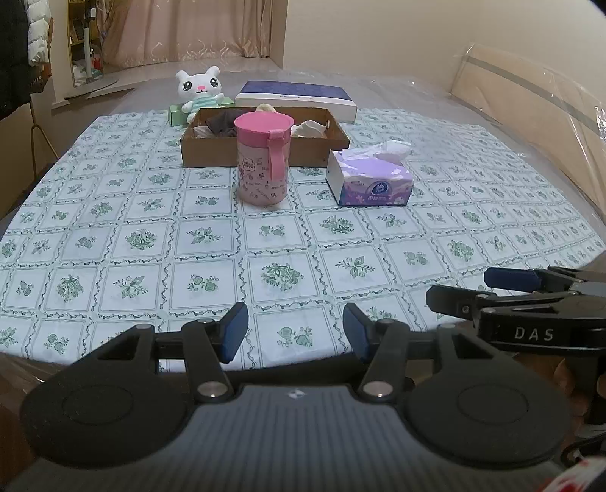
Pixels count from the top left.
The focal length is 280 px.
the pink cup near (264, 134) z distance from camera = 38.2 cm.
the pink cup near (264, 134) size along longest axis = 15.7 cm.
